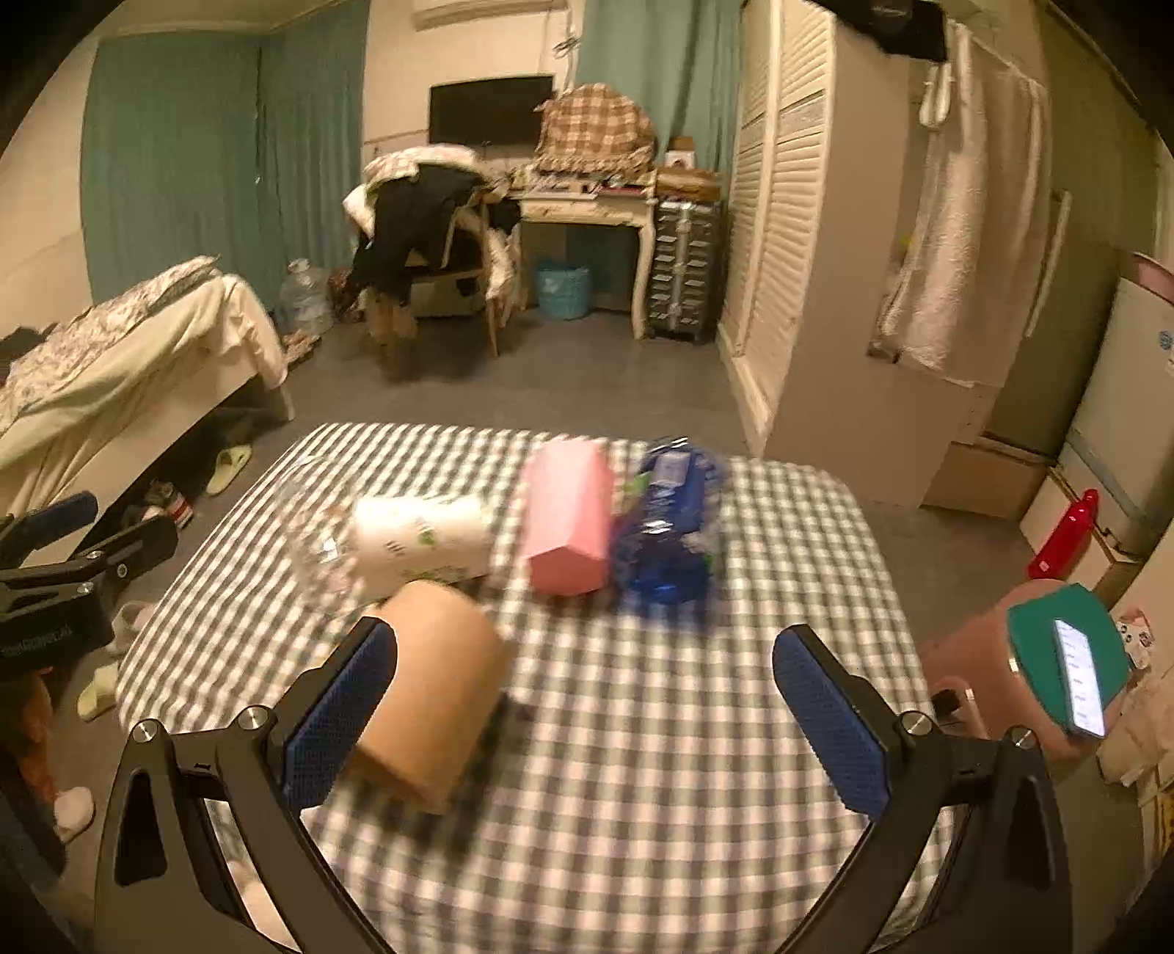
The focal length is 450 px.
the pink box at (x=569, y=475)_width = 0.055 m
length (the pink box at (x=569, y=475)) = 0.107 m
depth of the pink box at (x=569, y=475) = 0.300 m
